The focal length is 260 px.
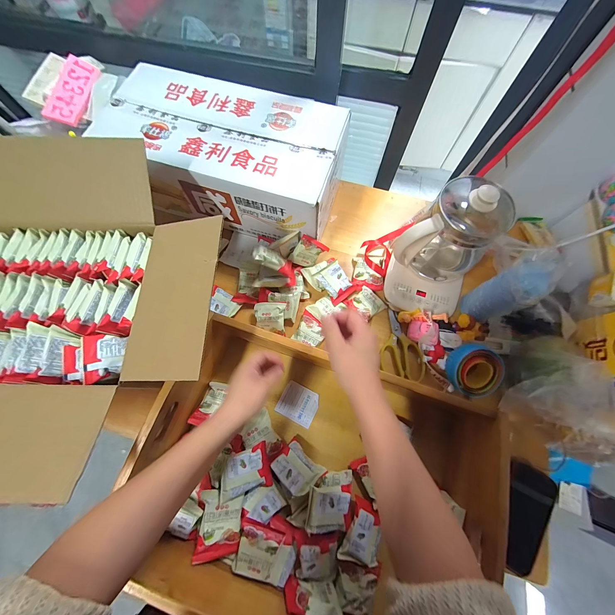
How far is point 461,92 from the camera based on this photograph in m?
1.185

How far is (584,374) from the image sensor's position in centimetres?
43.2

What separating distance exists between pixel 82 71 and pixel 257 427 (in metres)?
0.830

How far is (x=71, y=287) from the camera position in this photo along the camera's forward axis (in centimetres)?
43.7

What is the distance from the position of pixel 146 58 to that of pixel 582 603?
225.3 cm

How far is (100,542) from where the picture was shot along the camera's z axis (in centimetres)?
24.4

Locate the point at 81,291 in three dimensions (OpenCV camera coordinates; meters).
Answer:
(-0.373, -0.027, 0.432)

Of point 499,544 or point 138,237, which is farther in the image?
point 138,237

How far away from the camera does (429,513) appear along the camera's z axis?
0.249 metres

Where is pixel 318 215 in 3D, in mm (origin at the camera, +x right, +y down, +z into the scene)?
(23, -183, 519)

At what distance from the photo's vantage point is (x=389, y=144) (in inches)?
27.26

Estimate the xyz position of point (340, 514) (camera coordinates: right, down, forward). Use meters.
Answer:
(0.053, 0.334, 0.423)

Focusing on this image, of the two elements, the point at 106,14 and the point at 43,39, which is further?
the point at 106,14

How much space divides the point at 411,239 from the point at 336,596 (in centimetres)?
59.7

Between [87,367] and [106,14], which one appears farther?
[106,14]

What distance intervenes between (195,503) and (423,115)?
5.780ft

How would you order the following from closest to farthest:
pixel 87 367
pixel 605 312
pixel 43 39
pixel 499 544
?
pixel 499 544 → pixel 87 367 → pixel 605 312 → pixel 43 39

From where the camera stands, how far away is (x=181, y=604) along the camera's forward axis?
13.42 inches

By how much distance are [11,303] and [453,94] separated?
169.9cm

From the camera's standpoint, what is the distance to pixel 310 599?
1.277 feet

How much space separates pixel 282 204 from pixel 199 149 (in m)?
0.201

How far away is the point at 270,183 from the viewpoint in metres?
0.493

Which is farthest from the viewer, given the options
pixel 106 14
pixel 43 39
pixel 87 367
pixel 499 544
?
pixel 106 14
